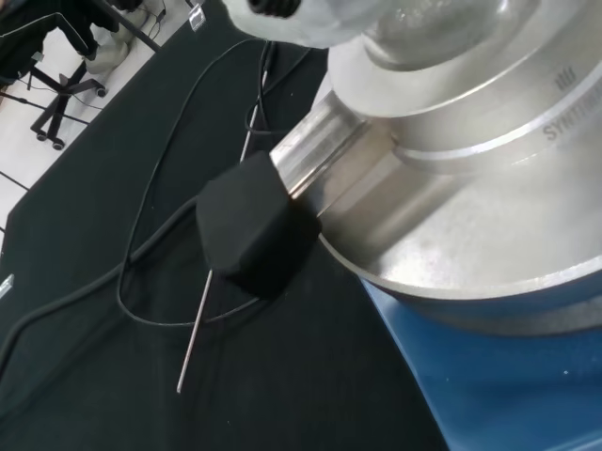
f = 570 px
### I'd like to know which is nearer the camera: the point at <383, 299> or the point at <206, 369>.
The point at <383, 299>

### Measure the point at <193, 29> to the point at <320, 272>, straight line. I need it in centimeters. Roughly is fine. Say it as you would aloud.
Thirty-eight centimetres

### Depth estimate for the thin metal rod seen at <192, 339>, please. I need it in centimeters. Roughly is fine. Say it as you would aloud.
Thirty-four centimetres

